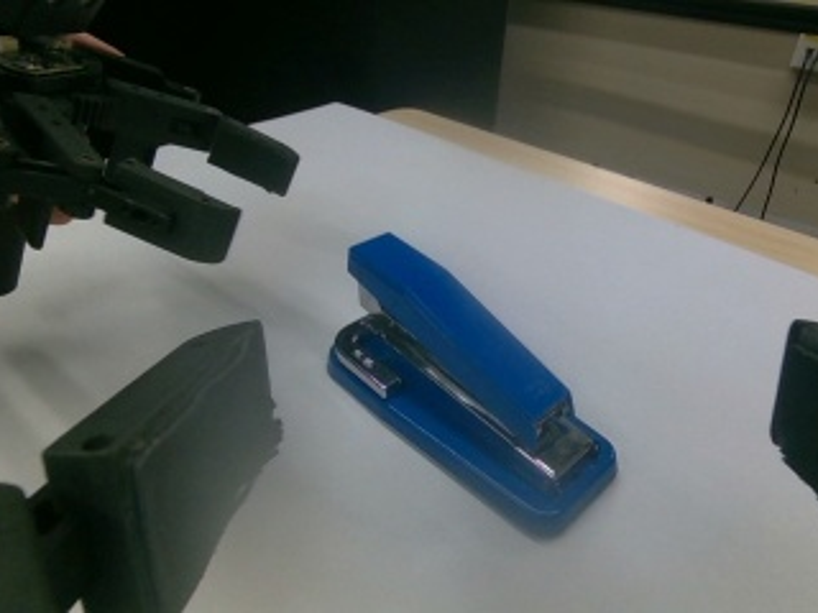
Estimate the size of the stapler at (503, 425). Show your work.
Real size ≈ 12.7 cm
Edges: (361, 299), (589, 501)
Apparent size = sqrt((589 - 361)^2 + (501 - 299)^2) = 305 px
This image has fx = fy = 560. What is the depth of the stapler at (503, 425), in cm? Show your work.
Depth = focal length * real size / apparent size = 560 * 12.7 / 305 = 23.3 cm
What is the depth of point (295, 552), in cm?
18.6
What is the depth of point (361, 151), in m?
0.486
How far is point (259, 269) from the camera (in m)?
0.328
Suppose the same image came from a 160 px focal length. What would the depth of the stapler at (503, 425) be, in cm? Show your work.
Depth = focal length * real size / apparent size = 160 * 12.7 / 305 = 6.7 cm
